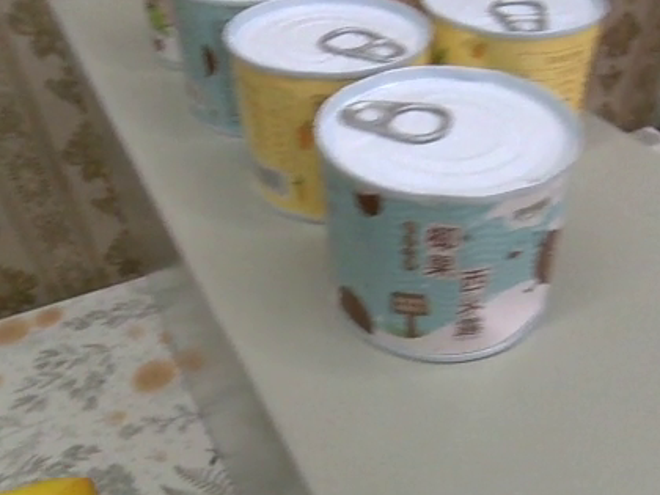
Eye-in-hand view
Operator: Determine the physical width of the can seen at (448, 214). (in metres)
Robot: I'd say 0.07 metres.
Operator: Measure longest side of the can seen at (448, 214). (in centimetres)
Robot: It's 10 centimetres long.
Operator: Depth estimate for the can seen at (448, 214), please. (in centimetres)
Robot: Somewhere near 15 centimetres.
